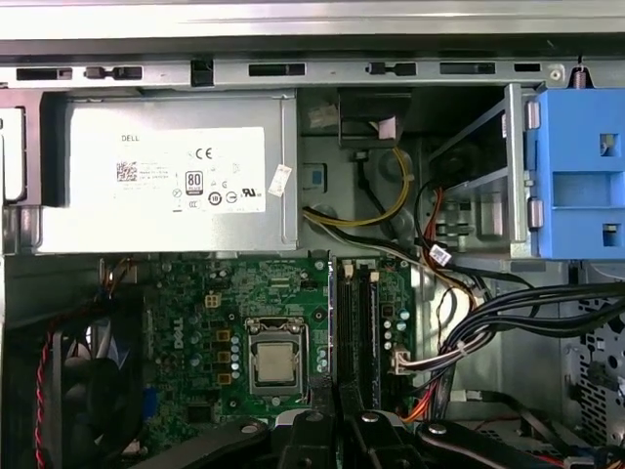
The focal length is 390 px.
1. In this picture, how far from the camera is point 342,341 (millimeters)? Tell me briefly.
In this image, the depth of point 342,341 is roughly 326 millimeters.
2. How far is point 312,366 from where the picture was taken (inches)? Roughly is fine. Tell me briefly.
The depth of point 312,366 is 13 inches.
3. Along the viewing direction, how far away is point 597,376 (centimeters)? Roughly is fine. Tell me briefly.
The distance from the camera to point 597,376 is 31 centimeters.
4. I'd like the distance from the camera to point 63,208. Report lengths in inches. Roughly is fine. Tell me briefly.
In camera coordinates, point 63,208 has a depth of 8 inches.
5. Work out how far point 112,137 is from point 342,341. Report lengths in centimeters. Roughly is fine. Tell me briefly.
In the real scene, point 112,137 and point 342,341 are separated by 23 centimeters, point to point.
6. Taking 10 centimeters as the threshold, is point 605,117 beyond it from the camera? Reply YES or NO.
YES
